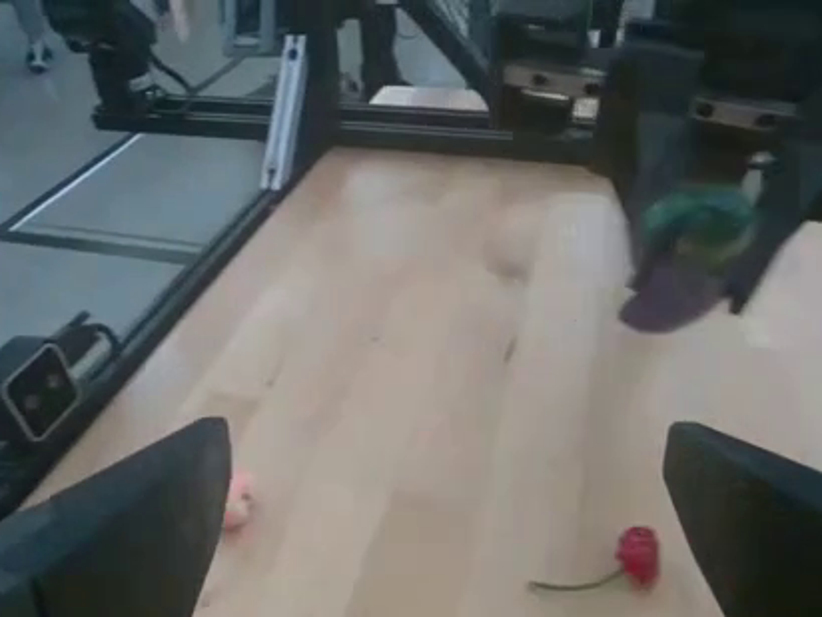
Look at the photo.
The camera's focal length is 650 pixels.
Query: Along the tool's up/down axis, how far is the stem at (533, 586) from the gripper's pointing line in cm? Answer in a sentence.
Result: To line the gripper up with the stem at (533, 586) in its own frame, it must move 14.5 cm down.
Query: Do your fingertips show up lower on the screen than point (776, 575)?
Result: No.
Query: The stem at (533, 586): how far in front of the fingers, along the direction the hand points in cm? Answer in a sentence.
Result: The forward distance from the fingertips along the gripper's axis to the stem at (533, 586) is 14.1 cm.
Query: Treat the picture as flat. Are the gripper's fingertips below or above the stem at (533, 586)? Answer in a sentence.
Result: The gripper's fingertips appear above the stem at (533, 586) in the picture.
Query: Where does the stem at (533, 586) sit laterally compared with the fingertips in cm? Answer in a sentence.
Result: Laterally, the stem at (533, 586) lies away from the gripper tips by 5.7 cm right.
